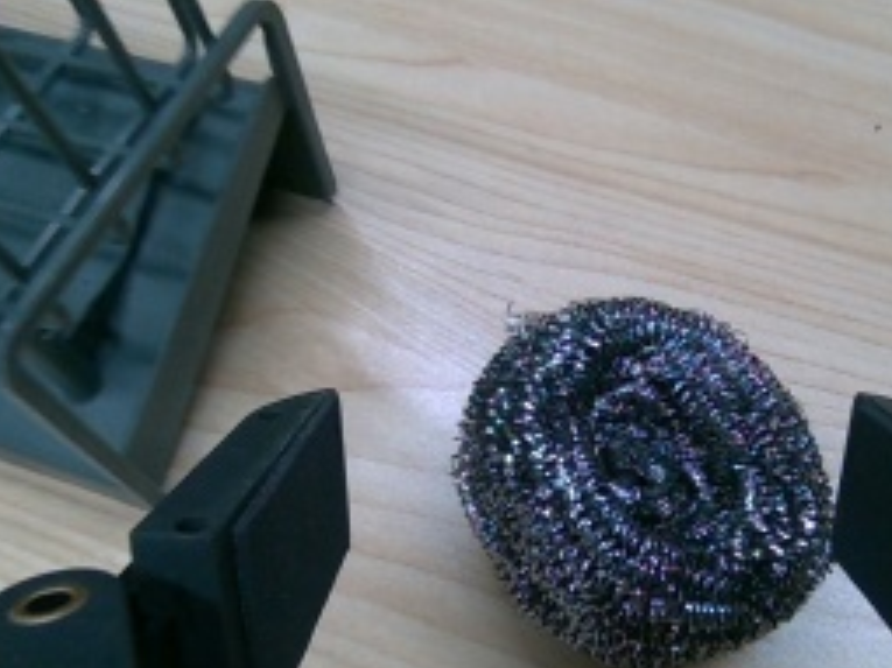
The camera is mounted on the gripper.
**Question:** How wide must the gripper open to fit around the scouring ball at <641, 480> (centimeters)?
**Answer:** Approximately 6.1 centimetres

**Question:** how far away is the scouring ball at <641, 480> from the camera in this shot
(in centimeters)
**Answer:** Approximately 12.8 centimetres

